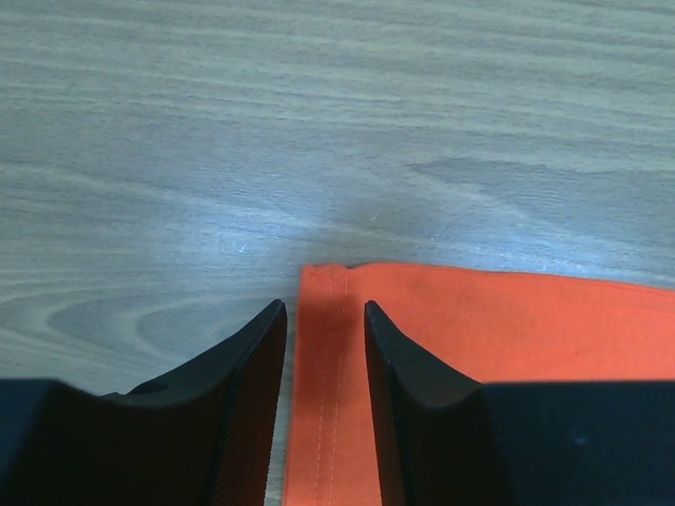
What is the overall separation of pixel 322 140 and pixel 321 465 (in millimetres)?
131

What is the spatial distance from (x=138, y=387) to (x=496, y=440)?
6.5 centimetres

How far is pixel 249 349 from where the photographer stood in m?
0.097

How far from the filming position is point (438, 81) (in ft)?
0.542

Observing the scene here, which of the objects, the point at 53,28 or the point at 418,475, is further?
the point at 53,28

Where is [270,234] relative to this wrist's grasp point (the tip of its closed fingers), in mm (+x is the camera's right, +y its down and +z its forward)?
(-22, -28, 17)

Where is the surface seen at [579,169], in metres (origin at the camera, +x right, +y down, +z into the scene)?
(0.097, -0.036, 0.166)

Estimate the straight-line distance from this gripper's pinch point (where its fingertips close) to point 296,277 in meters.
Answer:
0.023

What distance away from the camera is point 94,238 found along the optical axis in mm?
165

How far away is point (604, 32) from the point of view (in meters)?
0.165

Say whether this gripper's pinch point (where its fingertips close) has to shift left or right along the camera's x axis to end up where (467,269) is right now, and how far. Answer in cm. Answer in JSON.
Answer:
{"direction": "right", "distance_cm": 5.8}

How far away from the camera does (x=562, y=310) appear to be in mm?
166

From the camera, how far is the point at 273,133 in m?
0.165

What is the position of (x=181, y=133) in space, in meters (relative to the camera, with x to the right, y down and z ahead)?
(-0.064, -0.050, 0.165)

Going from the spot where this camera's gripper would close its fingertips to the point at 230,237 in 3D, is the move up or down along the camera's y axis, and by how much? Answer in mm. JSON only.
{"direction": "up", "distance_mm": 27}

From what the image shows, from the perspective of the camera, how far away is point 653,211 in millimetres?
167

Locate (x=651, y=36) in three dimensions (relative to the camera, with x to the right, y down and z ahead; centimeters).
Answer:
(12.6, -9.0, 16.6)

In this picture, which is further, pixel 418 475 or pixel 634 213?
pixel 634 213

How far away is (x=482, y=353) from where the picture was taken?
0.167 metres

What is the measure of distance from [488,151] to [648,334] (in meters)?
0.099

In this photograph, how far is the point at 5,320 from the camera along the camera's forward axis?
0.166 m

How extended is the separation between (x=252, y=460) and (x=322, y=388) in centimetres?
7.6

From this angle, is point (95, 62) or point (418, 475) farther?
point (95, 62)

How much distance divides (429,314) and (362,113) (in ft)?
0.280

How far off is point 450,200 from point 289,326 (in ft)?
0.270
